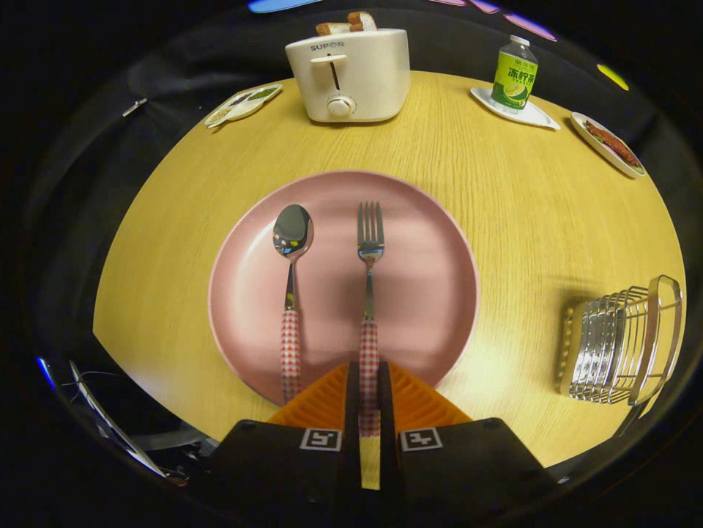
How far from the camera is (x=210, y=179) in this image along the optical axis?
28.5cm

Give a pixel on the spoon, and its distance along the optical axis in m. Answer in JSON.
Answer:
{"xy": [291, 293], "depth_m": 0.181}

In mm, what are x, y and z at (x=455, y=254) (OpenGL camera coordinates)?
(77, 9, -167)

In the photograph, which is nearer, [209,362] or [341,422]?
[341,422]

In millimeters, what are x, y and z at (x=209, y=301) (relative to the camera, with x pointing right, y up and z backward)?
(-121, -35, -175)

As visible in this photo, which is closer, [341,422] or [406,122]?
[341,422]

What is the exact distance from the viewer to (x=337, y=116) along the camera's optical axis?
0.252m

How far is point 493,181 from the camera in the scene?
0.663 ft

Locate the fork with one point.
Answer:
(370,293)

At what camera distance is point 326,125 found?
0.280m

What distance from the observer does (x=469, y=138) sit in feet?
0.752

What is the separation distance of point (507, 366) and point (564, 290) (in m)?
0.096

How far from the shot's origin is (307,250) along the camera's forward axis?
201 mm

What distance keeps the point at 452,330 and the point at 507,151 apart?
0.247m

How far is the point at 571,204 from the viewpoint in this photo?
173 mm

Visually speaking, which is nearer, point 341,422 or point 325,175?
point 341,422

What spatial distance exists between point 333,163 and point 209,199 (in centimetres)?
17.0

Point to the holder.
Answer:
(622, 341)

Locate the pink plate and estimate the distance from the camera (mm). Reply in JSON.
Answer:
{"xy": [410, 308], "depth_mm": 168}

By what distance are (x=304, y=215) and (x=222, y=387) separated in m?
0.196

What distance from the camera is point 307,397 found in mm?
96
